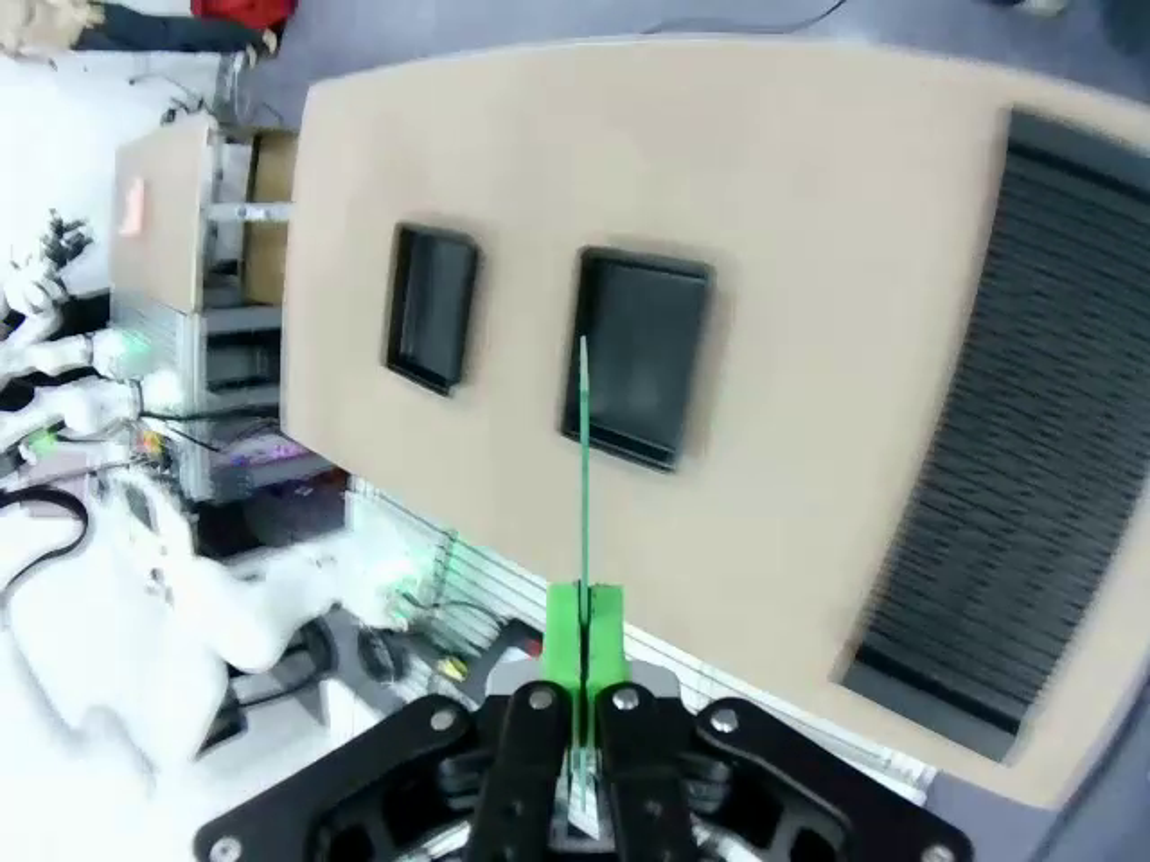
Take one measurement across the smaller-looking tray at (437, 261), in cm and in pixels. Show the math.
Real size ≈ 18.9 cm
Opposite edges: (417, 383), (439, 230)
Size in pixels = √((439 − 417)² + (383 − 230)²) = 155 px
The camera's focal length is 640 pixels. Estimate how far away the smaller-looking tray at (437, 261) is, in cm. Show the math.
Depth = focal length × real size / size in pixels = 640 × 18.9 / 155 = 78.0 cm
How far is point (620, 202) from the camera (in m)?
0.589
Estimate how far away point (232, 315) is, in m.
1.767
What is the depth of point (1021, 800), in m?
0.432
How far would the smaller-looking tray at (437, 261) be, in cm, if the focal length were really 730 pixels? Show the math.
Depth = focal length × real size / size in pixels = 730 × 18.9 / 155 = 89.0 cm
